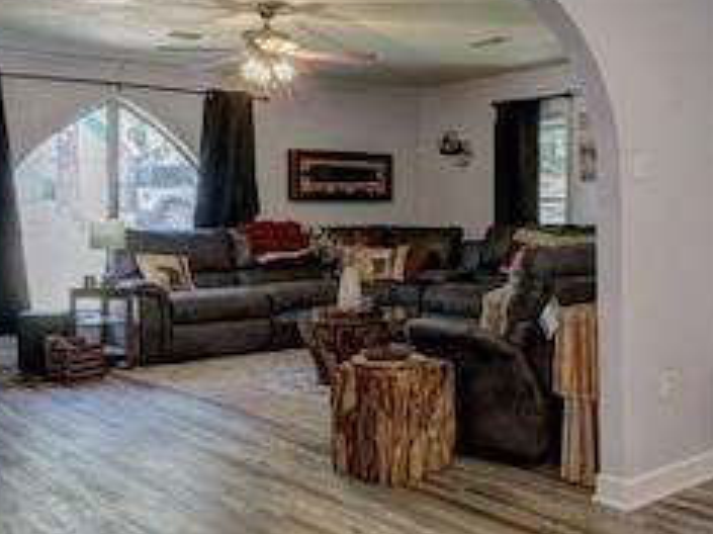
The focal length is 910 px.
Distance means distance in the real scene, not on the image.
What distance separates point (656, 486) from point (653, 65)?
1763mm

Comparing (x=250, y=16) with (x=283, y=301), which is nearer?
(x=250, y=16)

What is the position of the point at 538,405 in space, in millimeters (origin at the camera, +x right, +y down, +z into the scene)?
(843, 627, 4122)

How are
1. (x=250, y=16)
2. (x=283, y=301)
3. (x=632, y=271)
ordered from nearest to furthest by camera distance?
(x=632, y=271), (x=250, y=16), (x=283, y=301)

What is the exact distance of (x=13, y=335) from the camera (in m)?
7.72

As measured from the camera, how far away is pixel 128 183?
27.9 ft

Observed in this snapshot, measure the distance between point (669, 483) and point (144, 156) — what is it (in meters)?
6.09

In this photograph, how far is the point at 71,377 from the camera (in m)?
6.84

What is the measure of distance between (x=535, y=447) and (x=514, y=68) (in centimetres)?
520

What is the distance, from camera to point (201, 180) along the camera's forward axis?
858cm

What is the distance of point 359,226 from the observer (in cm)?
977

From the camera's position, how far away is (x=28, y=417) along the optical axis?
5.76m

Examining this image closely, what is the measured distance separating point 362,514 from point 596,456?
1.02 m

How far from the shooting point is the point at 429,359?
14.4 feet

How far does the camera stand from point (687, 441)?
12.7ft

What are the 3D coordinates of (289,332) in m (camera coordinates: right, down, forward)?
(-0.52, 0.54, 7.97)

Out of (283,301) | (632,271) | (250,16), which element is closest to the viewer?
(632,271)

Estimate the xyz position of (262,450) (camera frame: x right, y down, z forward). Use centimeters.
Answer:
(-44, 91, 475)

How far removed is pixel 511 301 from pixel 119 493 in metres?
1.88

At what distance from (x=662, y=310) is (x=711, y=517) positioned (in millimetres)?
843

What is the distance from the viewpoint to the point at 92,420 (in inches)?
221

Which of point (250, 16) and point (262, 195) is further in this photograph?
point (262, 195)

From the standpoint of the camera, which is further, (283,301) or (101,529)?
(283,301)
